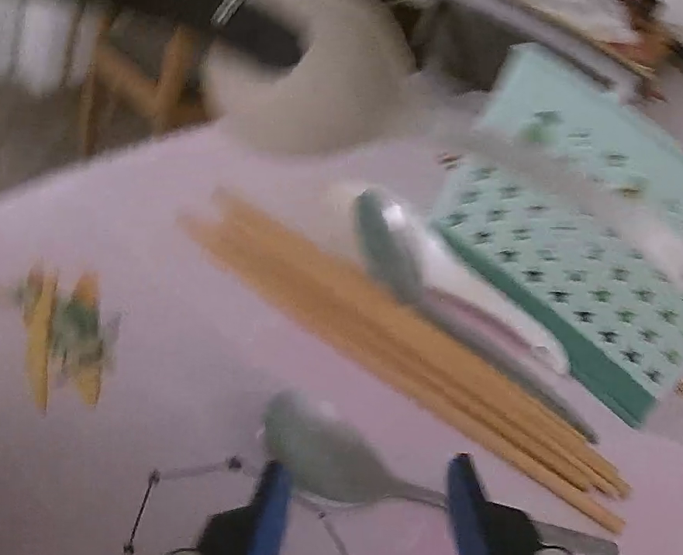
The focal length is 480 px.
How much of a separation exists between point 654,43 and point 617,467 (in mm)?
1881

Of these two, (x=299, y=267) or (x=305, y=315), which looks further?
(x=299, y=267)

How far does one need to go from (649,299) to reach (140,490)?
0.26 meters

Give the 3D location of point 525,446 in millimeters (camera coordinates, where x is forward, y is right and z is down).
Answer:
(209, 89, 80)

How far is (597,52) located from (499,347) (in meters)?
0.84

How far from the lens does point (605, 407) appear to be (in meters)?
0.26

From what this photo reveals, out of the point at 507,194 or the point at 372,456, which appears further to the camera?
the point at 507,194

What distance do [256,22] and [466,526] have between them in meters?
0.16

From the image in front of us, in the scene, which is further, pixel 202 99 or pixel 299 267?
pixel 202 99

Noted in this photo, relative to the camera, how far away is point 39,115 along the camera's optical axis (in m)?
1.25

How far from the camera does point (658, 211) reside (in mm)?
211

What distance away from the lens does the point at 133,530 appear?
4.88 inches

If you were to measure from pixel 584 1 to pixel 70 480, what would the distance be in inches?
46.59

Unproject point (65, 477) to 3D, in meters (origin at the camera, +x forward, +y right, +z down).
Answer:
(0.128, -0.092, 0.061)

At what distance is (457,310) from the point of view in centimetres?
28.0

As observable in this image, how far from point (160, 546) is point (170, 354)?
80 mm

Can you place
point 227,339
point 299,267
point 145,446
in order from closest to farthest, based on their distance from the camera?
point 145,446 < point 227,339 < point 299,267

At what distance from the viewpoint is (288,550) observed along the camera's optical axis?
13.8 cm

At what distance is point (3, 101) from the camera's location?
1.27 meters

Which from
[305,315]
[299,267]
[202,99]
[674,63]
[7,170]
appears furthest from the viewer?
[674,63]

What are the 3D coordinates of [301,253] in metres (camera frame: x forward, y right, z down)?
(0.264, -0.022, -0.013)

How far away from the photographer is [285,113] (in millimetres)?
153

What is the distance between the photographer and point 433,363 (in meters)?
0.23
